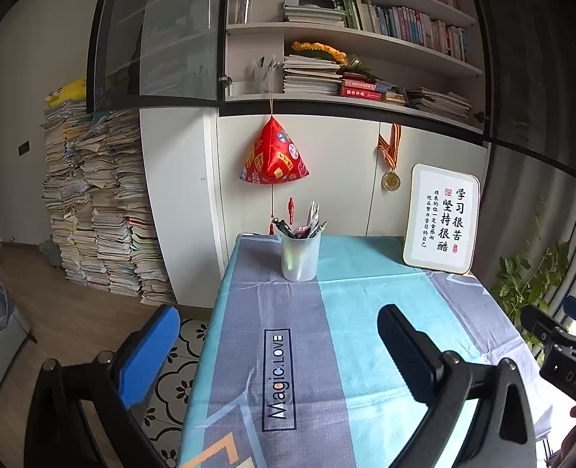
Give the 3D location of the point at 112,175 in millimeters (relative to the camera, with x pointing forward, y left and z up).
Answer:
(764, 725, 250)

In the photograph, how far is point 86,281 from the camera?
3.427 ft

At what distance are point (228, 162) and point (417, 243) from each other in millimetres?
603

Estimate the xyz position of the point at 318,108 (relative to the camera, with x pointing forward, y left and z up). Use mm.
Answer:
(666, -99, 395)

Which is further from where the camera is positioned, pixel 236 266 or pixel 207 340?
pixel 236 266

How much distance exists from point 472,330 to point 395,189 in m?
0.553

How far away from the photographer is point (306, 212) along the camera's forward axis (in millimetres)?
808

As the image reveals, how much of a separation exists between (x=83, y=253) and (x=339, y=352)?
4.511 feet

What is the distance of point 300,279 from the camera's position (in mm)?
448

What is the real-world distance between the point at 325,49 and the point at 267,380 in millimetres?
913

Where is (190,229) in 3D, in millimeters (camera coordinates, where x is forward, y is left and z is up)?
(774, 336, 18)

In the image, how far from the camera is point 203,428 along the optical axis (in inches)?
7.45

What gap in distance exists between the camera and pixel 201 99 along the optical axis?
50.5 centimetres

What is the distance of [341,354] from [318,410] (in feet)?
0.312

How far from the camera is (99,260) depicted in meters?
0.963

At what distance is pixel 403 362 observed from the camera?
0.076m

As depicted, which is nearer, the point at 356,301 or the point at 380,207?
the point at 356,301

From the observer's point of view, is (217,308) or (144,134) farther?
(144,134)

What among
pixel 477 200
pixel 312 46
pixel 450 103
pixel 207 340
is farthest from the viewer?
pixel 450 103

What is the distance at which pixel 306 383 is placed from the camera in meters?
0.259

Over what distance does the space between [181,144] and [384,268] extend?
2.159 feet

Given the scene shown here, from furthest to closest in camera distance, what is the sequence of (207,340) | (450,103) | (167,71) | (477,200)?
(450,103) → (477,200) → (167,71) → (207,340)

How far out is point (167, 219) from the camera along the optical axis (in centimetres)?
75.7
